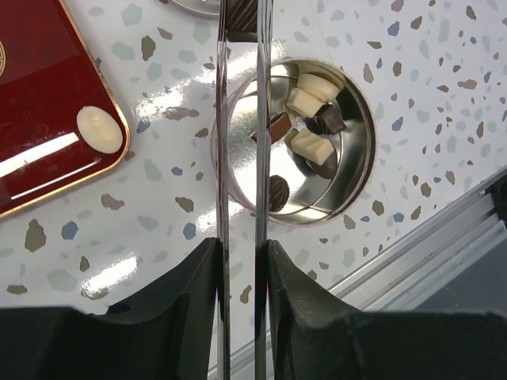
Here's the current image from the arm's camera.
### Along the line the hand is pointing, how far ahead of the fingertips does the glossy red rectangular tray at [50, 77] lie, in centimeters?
14.9 centimeters

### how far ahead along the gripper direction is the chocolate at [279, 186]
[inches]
4.5 inches

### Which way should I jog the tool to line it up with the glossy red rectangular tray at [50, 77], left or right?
Left

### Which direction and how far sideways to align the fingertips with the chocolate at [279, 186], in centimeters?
2.8 centimeters to the right

